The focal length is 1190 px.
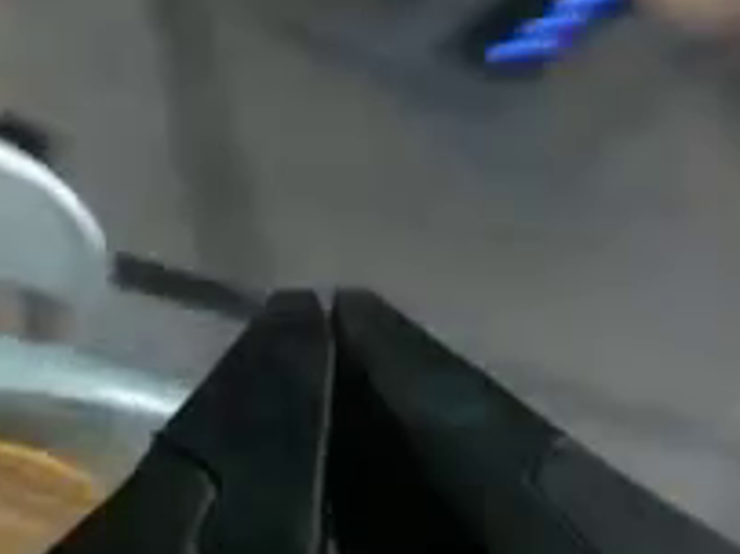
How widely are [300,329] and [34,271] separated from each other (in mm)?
249

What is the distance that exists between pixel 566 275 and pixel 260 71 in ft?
3.405

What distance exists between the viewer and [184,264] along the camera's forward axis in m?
2.039

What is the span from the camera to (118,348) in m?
1.820

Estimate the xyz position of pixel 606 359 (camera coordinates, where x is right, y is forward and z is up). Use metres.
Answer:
(0.572, 3.042, -0.193)

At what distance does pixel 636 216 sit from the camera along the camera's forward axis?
3712 mm

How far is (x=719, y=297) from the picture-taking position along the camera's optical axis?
3.846 metres

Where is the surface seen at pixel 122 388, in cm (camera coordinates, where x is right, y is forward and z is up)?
(-5.8, 27.5, -2.5)

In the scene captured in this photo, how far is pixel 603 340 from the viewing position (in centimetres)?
308.9

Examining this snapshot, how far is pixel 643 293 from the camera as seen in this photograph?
3.443 metres

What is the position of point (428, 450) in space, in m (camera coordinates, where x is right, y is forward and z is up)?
(0.003, 0.076, -0.010)

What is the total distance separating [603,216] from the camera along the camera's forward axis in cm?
352.5

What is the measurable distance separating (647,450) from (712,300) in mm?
973

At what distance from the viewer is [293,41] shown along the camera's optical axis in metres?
2.746

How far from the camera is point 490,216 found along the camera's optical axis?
118.04 inches
